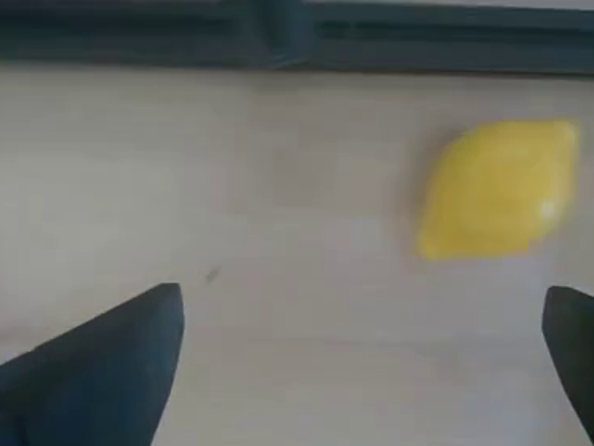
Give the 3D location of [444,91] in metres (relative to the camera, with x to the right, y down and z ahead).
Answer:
(0.057, -0.051, 0.196)

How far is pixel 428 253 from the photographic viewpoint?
0.600 ft

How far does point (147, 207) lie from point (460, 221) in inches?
4.52

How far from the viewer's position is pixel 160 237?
0.650 ft

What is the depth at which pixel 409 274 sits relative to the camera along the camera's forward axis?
200mm

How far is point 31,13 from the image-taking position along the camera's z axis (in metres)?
0.181

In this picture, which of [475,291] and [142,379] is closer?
[142,379]

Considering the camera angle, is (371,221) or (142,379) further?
(371,221)

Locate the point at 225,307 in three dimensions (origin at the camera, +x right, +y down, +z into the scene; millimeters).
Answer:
(-27, 33, 200)

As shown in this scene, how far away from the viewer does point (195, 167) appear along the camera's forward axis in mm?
197

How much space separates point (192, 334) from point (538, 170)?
0.139 metres

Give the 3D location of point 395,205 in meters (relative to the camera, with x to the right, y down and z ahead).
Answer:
(0.038, -0.007, 0.198)

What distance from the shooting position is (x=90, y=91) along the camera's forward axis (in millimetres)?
195

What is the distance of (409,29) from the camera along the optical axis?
18.0 cm

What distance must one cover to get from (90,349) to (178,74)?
14.2cm

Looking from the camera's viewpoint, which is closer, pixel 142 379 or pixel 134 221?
pixel 142 379

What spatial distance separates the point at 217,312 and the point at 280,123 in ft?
0.250

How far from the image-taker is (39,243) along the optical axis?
198 mm

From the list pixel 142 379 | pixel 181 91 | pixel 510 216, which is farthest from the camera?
pixel 181 91

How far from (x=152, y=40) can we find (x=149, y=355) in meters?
0.133

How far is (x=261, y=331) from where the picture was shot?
7.91 inches

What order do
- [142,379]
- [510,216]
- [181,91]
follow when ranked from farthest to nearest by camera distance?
1. [181,91]
2. [510,216]
3. [142,379]

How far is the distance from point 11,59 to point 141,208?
0.233 ft
